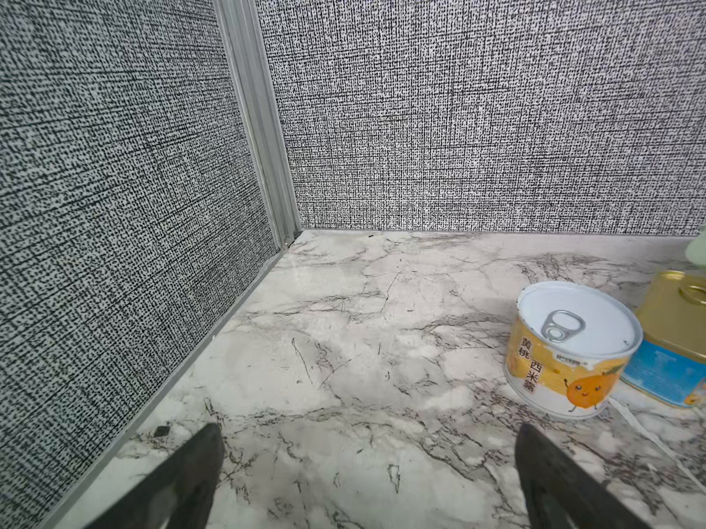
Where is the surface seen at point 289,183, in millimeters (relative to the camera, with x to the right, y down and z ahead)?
(-108, -131, 515)

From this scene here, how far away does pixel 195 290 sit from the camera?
0.390 meters

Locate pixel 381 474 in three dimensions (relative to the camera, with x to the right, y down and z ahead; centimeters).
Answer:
(1.8, 12.2, 18.0)

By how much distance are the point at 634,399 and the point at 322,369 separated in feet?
0.758

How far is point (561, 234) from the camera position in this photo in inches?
16.78

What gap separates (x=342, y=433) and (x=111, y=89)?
0.367 meters

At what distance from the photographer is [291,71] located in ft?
1.421

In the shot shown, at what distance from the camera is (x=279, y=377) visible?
0.249 metres

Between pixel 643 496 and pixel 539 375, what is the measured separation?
0.238 feet

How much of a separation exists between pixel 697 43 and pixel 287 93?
0.500m

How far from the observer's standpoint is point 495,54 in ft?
1.226

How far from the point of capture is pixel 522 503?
0.161 metres

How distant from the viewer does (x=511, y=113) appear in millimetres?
401

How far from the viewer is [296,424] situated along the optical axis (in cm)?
21.3

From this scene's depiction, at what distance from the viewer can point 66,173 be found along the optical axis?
264 millimetres

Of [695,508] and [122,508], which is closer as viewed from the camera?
[122,508]

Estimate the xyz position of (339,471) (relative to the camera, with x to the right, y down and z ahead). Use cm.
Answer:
(-0.8, 12.3, 18.4)

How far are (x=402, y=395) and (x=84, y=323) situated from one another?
294 millimetres

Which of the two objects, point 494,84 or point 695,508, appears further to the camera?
point 494,84

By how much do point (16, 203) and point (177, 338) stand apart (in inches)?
7.33

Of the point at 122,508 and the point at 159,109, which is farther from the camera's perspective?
the point at 159,109

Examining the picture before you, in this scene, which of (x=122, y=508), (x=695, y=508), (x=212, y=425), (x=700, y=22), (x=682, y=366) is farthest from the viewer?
(x=700, y=22)

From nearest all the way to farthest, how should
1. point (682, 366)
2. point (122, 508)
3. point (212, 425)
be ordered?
point (122, 508) < point (212, 425) < point (682, 366)
